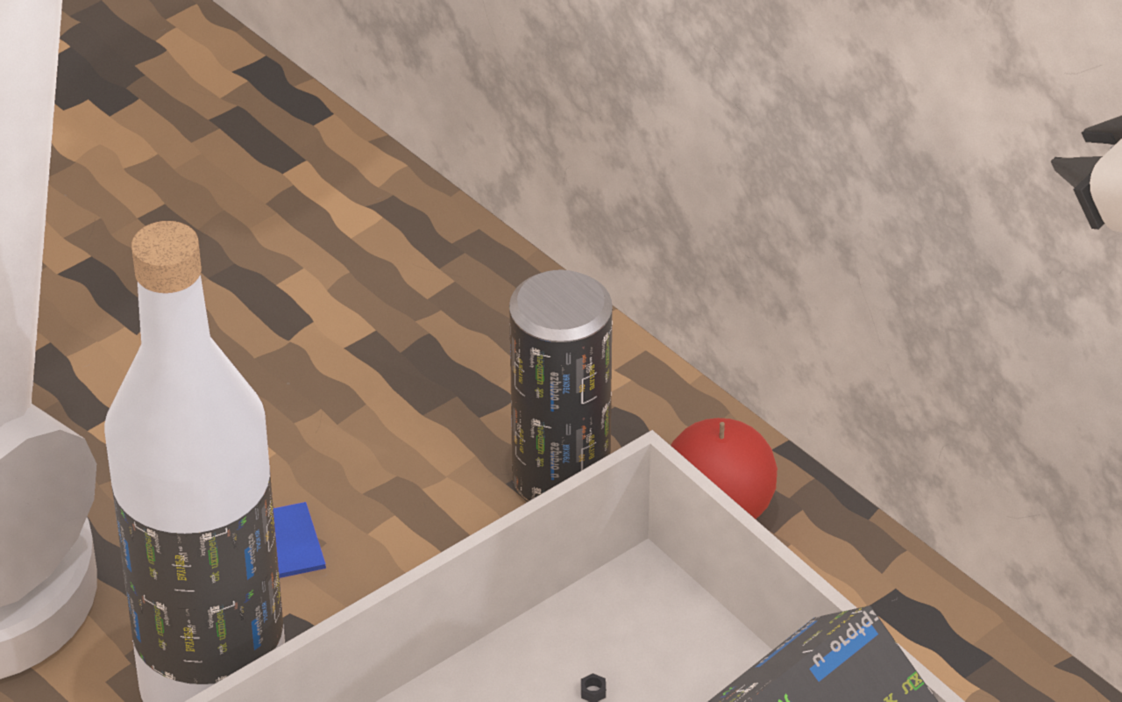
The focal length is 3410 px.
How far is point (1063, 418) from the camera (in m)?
2.016
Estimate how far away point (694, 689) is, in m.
1.739
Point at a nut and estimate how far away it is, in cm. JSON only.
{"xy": [593, 682], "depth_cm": 173.8}
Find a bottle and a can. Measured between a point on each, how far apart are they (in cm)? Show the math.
Bottle: pixel (190, 487), depth ≈ 159.6 cm
Can: pixel (559, 378), depth ≈ 175.8 cm
Difference in the image plane ≈ 17.9 cm
Depth difference = 175.8 - 159.6 = 16.2 cm
Distance = √(difference in the image plane² + depth difference²) = √(17.9² + 16.2²) = 24.1 cm
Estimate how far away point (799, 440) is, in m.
2.253
